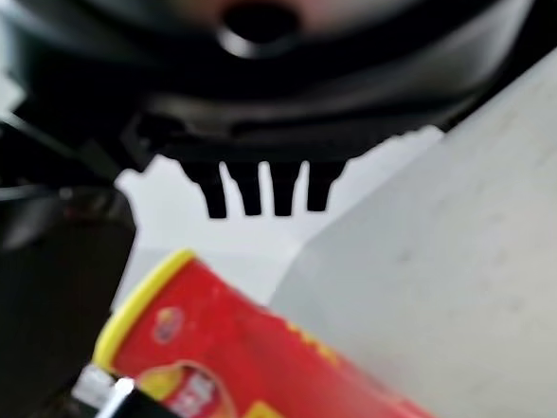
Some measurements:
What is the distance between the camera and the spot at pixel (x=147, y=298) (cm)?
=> 11.5 cm.
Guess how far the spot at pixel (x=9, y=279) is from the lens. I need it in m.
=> 0.049 m.
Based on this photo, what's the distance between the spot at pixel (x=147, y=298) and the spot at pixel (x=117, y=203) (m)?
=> 0.066 m.
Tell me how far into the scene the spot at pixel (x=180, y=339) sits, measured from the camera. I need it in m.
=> 0.114 m.
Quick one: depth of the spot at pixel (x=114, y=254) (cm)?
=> 6.7 cm.
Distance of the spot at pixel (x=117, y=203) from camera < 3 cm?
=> No.
